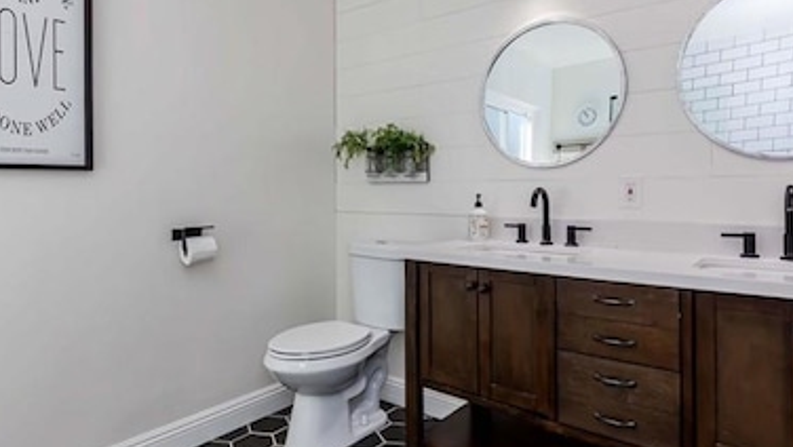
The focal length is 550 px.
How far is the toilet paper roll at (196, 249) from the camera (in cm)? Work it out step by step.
Edge pixels: (179, 250), (218, 250)
True span ≈ 16.7 cm
Span in the image = 218 − 179 = 39 px
Depth = focal length × true span ÷ span in the image = 550 × 16.7 ÷ 39 = 235.5 cm
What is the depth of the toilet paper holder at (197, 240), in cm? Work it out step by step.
Edge pixels: (172, 241), (216, 241)
True span ≈ 18.9 cm
Span in the image = 216 − 172 = 44 px
Depth = focal length × true span ÷ span in the image = 550 × 18.9 ÷ 44 = 236.2 cm
